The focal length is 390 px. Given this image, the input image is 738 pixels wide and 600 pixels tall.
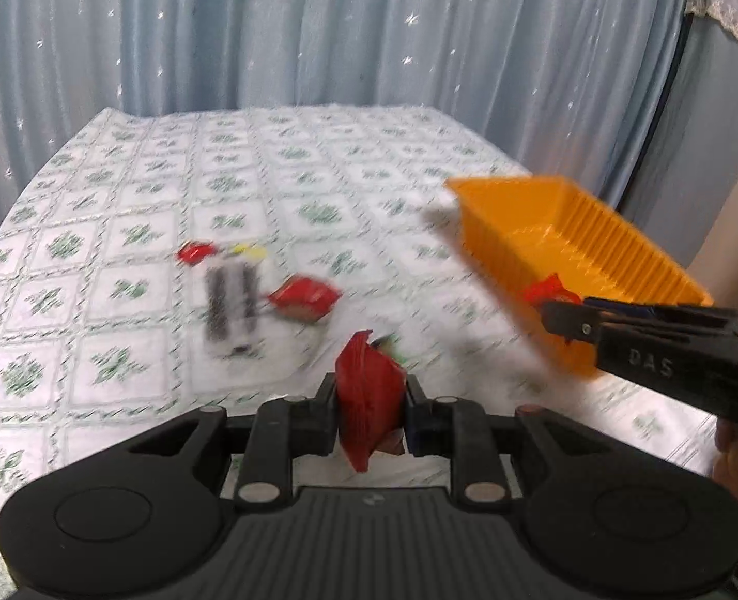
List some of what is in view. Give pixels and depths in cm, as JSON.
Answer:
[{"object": "red snack packet", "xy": [367, 386], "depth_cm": 11.8}, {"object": "green-patterned tablecloth", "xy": [124, 355], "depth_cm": 25.3}, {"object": "small red candy", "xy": [194, 252], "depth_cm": 33.7}, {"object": "orange tray", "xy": [579, 241], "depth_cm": 44.1}]

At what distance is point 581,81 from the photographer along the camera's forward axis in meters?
0.990

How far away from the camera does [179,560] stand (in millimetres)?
42

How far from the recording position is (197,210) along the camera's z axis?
0.399m

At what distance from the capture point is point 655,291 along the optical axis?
0.351 meters

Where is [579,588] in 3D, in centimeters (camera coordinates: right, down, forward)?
(2.9, 4.0, 3.6)

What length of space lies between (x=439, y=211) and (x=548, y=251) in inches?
5.65

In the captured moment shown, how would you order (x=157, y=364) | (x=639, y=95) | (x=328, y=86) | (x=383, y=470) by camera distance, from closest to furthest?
(x=383, y=470)
(x=157, y=364)
(x=328, y=86)
(x=639, y=95)

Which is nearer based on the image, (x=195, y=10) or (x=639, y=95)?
(x=195, y=10)

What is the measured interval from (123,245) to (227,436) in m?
0.345

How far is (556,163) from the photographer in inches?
47.68

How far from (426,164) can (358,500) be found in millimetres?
559

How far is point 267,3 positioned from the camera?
561mm

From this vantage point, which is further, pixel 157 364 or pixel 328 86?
pixel 328 86

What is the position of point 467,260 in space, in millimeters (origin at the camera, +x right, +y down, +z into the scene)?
(104, -41, 396)

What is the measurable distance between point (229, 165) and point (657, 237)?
1352 millimetres

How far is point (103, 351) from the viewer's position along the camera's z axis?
0.821ft

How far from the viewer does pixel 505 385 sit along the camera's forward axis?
0.926ft
